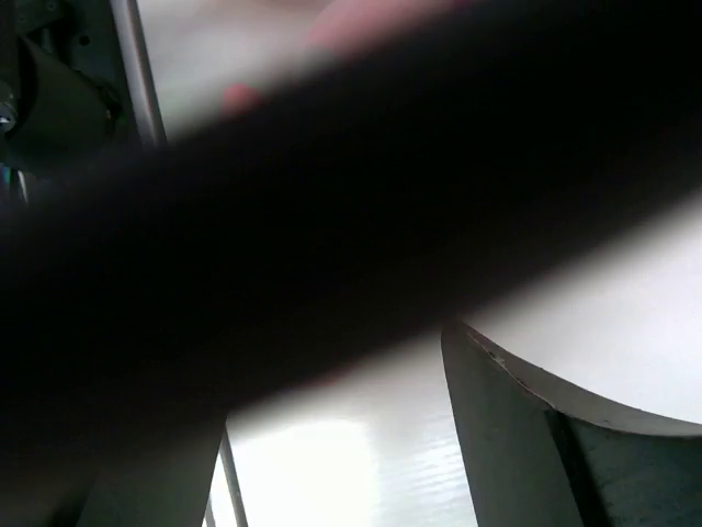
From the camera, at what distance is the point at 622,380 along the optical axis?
0.721 ft

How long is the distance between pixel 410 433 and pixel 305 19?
240 millimetres

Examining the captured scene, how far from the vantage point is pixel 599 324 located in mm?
222

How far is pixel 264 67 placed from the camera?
24.7cm

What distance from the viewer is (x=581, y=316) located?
0.732ft

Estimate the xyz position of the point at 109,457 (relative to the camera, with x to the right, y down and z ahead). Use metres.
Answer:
(-0.038, 0.030, 0.067)

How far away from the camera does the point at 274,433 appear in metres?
0.240

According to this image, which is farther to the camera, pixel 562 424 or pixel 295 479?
pixel 295 479

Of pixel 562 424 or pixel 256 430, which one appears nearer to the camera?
pixel 562 424

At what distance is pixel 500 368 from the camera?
9.7 centimetres

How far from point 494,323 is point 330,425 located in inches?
4.13

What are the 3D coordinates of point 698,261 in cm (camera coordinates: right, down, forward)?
(17.8, -0.3, 21.8)

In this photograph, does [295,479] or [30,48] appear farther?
[295,479]

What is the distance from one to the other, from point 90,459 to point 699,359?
26.5 cm

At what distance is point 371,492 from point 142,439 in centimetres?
18.7

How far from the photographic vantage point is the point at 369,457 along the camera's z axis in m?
0.234

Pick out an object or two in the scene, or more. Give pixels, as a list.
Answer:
- dark blurred band [274,199]

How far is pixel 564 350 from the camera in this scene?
8.81 inches
